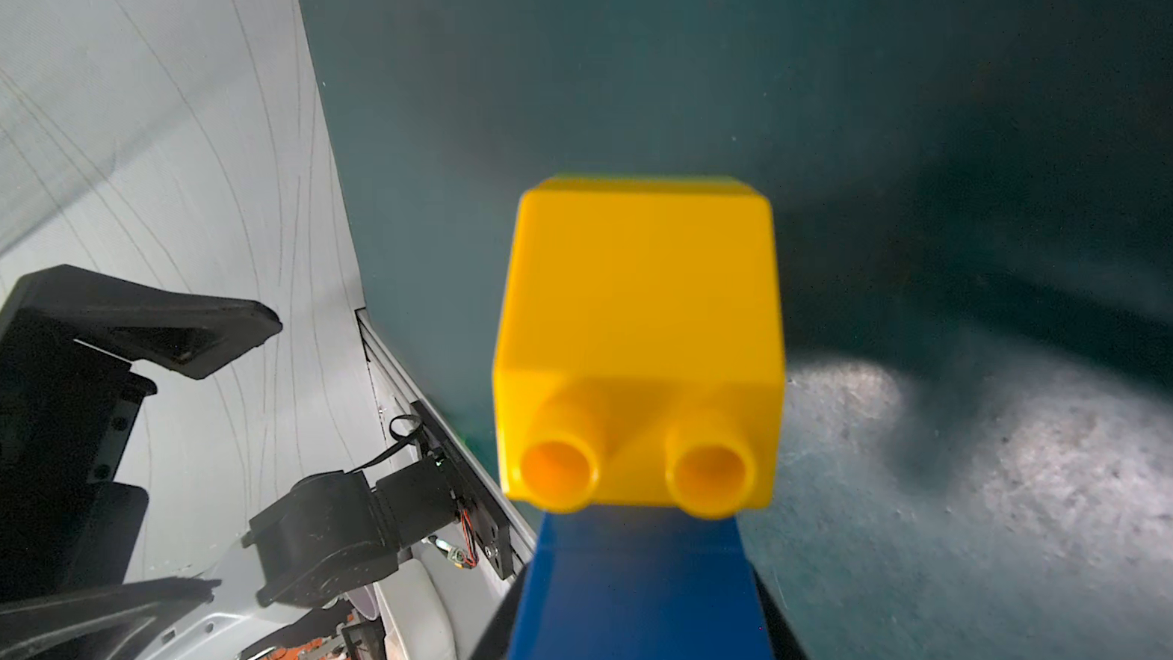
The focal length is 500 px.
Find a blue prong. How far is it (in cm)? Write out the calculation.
Pixel: (640, 643)
Edge pixels: (512, 634), (768, 634)
Size in the image = 768 − 512 = 256 px
True size ≈ 3.3 cm
Depth = focal length × true size / size in the image = 500 × 3.3 / 256 = 6.4 cm
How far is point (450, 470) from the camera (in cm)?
46.5
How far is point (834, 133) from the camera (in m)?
0.130
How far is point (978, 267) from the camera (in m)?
0.112
